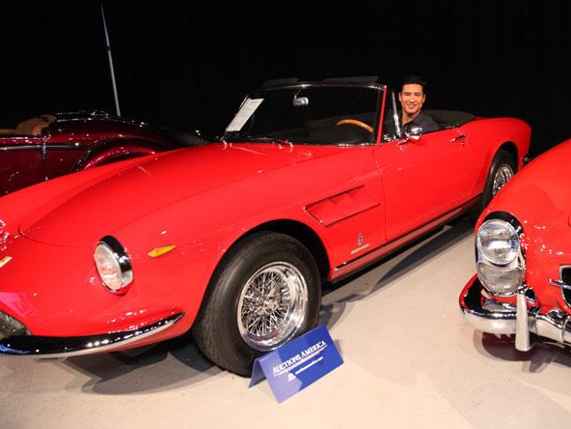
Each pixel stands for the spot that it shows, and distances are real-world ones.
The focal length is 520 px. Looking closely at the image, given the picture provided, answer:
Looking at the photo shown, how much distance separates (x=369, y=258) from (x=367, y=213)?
0.28 metres

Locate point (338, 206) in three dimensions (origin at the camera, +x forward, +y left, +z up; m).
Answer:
(2.60, -0.26, 0.04)

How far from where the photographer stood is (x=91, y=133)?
469 cm

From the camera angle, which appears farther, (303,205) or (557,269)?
(303,205)

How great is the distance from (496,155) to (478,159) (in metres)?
0.32

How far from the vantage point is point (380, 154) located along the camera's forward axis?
2850 millimetres

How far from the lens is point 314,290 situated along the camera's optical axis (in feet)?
8.36

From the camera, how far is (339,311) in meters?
2.96

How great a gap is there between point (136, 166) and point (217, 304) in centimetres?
126

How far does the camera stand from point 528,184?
2.32m

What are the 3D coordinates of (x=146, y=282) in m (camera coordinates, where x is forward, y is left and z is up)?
(1.99, 0.53, -0.26)

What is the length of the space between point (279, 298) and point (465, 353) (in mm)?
913

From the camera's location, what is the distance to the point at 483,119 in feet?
12.8

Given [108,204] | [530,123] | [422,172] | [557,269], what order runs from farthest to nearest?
[530,123] > [422,172] > [108,204] > [557,269]

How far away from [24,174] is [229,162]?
248 centimetres

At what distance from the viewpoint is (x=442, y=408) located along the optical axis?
210 cm

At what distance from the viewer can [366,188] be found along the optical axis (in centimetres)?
272

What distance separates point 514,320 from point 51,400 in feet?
6.67

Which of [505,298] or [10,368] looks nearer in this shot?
[505,298]

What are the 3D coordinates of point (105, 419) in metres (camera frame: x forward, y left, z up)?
(2.21, 0.76, -0.87)

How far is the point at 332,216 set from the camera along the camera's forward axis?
255cm

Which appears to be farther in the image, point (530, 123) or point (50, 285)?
point (530, 123)

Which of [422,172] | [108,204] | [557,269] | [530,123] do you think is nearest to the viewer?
[557,269]
